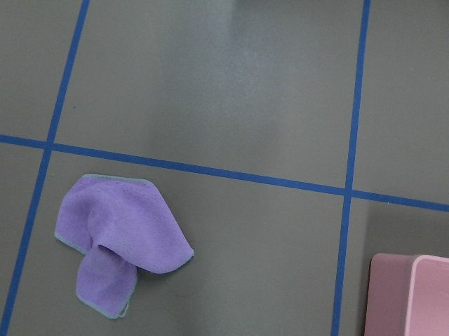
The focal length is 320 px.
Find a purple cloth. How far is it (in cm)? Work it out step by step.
Location: (116, 220)
Opposite edges: (79, 265), (161, 196)
Span in pixels = √((161 − 79)² + (265 − 196)²) = 107 px
True span ≈ 12.2 cm
Depth = focal length × true span ÷ span in pixels = 320 × 12.2 ÷ 107 = 36.5 cm
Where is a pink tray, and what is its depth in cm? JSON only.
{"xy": [409, 285], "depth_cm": 32.8}
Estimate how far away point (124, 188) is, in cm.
40.0
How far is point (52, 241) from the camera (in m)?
0.407
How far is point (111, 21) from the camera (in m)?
0.453
